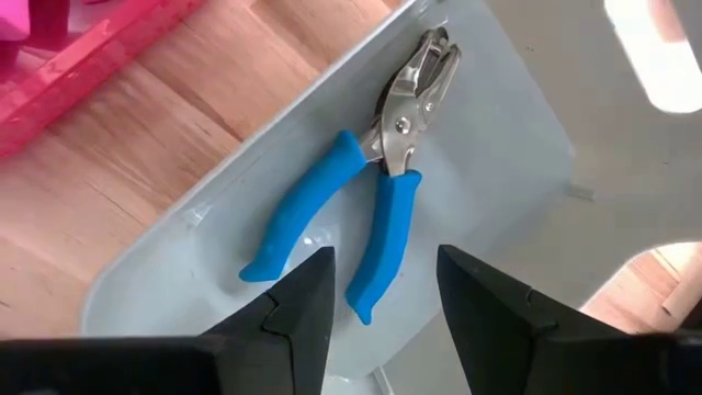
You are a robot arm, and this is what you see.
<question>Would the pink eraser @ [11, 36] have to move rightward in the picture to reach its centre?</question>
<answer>Yes</answer>
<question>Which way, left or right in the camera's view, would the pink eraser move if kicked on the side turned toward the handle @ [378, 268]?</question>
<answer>Left</answer>
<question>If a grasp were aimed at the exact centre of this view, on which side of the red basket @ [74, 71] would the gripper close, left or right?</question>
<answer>Right</answer>
